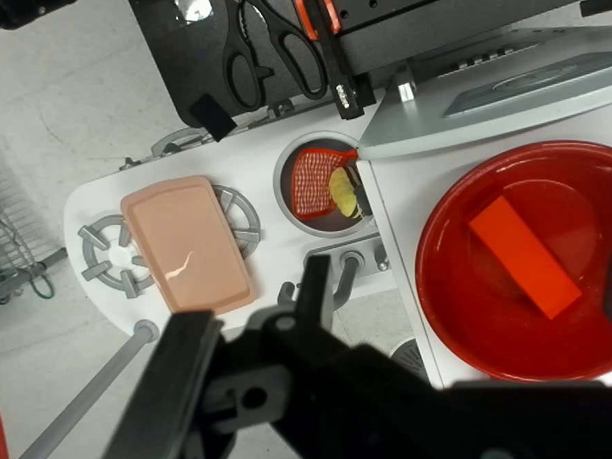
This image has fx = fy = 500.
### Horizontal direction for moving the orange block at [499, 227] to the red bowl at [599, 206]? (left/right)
right

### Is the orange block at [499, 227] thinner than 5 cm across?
Yep.

